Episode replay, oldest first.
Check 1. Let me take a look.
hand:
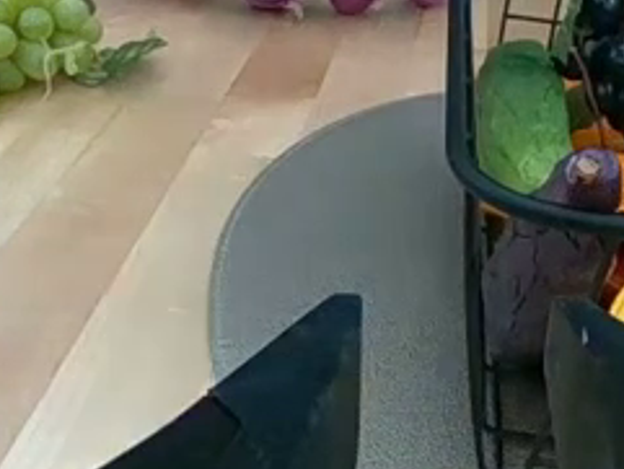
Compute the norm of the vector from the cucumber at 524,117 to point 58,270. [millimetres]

About 194 millimeters

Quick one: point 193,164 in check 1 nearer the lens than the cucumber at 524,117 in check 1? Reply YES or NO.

NO

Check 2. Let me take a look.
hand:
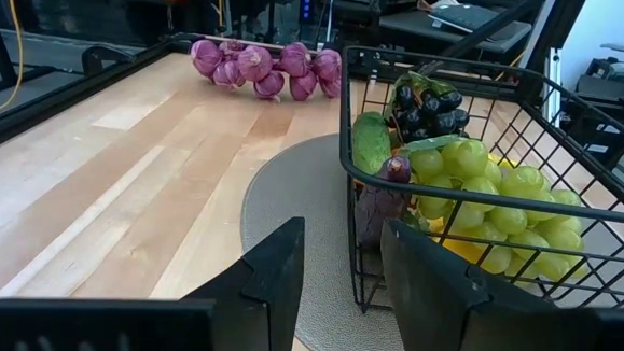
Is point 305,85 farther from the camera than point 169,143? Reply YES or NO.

YES

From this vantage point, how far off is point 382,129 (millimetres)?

About 346 millimeters

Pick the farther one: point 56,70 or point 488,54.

Point 56,70

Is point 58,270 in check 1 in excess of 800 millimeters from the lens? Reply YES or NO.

NO

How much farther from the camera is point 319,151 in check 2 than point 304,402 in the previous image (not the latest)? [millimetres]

376 millimeters

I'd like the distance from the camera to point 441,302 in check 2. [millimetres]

About 66 millimeters

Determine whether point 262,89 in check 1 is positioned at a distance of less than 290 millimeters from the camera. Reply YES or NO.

NO

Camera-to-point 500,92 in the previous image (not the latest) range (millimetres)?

About 329 millimeters

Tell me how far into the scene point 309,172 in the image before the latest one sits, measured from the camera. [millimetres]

About 413 millimeters

